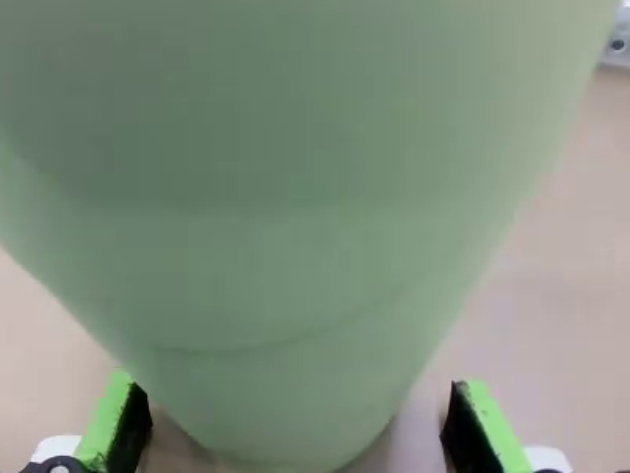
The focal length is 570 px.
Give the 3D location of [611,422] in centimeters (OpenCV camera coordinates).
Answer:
(9.2, 5.7, 15.3)

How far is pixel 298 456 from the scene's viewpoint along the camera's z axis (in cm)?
12.2

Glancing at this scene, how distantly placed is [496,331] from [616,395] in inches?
1.80

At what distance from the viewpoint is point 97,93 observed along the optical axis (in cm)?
5.8

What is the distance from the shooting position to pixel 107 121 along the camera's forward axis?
58 mm

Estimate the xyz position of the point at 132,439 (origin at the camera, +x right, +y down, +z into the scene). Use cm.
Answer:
(-4.5, 5.2, 13.2)

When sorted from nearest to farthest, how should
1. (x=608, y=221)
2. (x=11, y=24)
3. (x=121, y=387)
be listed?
(x=11, y=24)
(x=121, y=387)
(x=608, y=221)

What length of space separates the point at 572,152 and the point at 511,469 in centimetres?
15.1

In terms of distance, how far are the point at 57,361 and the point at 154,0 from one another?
0.14 metres

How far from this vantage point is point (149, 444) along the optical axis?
0.15 metres

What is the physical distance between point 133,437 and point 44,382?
0.04 meters

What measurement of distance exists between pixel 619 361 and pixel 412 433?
0.07 m

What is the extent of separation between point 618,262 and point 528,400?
2.63 inches

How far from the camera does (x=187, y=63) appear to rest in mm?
58

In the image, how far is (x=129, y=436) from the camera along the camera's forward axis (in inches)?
5.12

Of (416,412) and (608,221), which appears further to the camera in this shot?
(608,221)

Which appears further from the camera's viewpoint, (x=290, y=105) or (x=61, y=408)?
(x=61, y=408)

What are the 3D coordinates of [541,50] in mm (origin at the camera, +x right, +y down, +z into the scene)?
(28, -23, 64)

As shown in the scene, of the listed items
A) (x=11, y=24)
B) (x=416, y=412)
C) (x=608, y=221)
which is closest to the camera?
(x=11, y=24)

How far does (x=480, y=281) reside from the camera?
0.18 meters

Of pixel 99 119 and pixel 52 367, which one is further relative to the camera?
pixel 52 367

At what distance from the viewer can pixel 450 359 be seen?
0.547ft

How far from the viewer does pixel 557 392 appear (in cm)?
15.9
